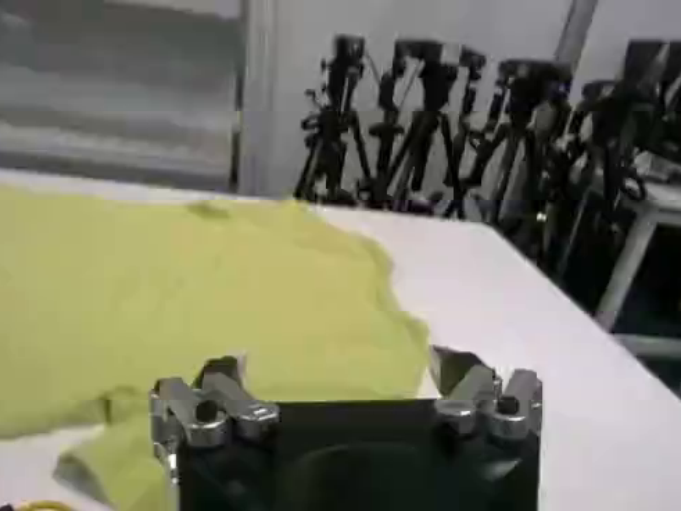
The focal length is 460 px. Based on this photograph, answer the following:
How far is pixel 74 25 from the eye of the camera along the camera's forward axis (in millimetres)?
1319

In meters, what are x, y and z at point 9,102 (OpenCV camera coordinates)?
(-1.011, -0.466, 1.375)

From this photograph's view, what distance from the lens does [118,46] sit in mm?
1351

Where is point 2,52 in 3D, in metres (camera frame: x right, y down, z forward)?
(-0.995, -0.596, 1.327)

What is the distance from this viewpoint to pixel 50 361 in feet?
0.97

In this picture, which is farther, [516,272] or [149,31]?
[149,31]

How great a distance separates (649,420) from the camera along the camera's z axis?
0.34m

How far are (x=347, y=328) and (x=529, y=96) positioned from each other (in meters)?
1.17

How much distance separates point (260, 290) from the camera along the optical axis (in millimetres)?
418

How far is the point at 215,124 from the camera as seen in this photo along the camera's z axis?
1.29 metres

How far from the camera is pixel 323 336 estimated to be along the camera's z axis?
0.37 m

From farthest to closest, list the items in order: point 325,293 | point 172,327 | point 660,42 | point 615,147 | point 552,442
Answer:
1. point 660,42
2. point 615,147
3. point 325,293
4. point 172,327
5. point 552,442

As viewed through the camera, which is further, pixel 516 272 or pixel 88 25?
pixel 88 25

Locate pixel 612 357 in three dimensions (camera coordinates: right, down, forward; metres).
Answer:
(0.240, 0.090, 0.406)

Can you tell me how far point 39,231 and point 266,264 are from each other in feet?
0.77

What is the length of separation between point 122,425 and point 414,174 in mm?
1175

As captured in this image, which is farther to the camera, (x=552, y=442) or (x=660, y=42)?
(x=660, y=42)

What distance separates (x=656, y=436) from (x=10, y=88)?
1698 millimetres

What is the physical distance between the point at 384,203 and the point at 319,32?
2.183ft

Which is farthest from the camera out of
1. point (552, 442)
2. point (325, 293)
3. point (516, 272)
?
point (516, 272)

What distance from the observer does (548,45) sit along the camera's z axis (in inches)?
65.57

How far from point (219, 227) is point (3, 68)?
50.87 inches

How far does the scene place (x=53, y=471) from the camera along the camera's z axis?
0.23 m
